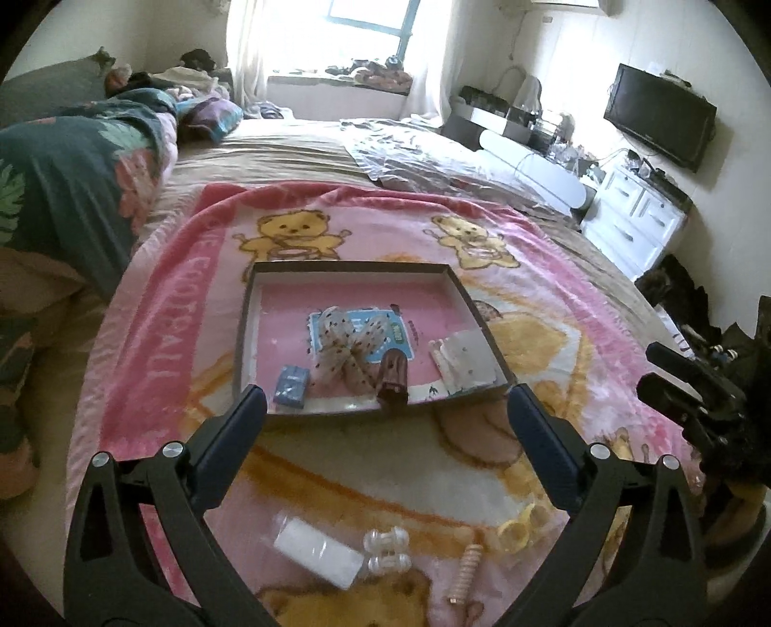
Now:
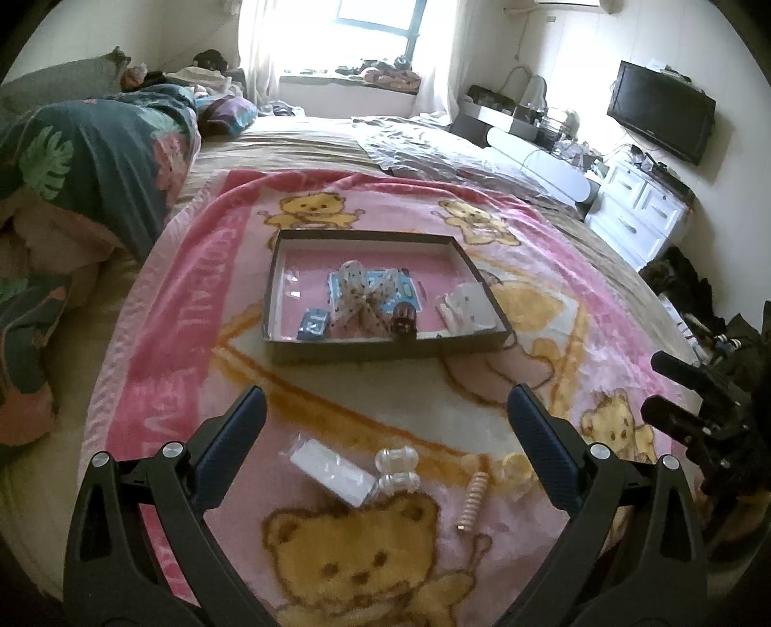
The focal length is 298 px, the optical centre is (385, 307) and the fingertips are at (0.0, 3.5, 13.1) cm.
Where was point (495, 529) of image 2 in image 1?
[487, 595]
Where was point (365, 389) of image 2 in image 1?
[351, 457]
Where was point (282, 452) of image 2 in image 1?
[264, 536]
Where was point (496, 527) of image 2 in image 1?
[488, 593]
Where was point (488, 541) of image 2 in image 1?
[480, 607]
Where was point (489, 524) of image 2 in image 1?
[482, 591]
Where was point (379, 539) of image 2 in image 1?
[370, 610]
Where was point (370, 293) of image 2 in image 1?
[355, 344]
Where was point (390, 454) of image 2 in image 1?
[380, 537]
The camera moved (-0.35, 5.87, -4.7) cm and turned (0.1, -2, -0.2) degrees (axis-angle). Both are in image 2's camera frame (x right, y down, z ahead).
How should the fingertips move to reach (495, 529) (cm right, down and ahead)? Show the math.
Match in image 1: (487, 595)
Lens distortion: too large to triangulate
Depth by eye ≈ 20.3 cm
Right of the camera ≈ 10.2 cm
Down from the camera ≈ 20.5 cm
From the fingertips = (right, down, depth) − fingertips = (10.2, 20.5, 20.3) − (0.0, 3.5, 13.1) = (10.2, 17.0, 7.2) cm
Is that point where the fingertips would close? no
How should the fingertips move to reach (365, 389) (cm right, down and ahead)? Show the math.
Match in image 1: (351, 457)
Lens distortion: too large to triangulate
Depth by eye ≈ 30.7 cm
Right of the camera ≈ -2.0 cm
Down from the camera ≈ 8.7 cm
From the fingertips = (right, down, depth) − fingertips = (-2.0, 8.7, 30.7) − (0.0, 3.5, 13.1) = (-2.0, 5.2, 17.6) cm
Is that point where the fingertips would close? no
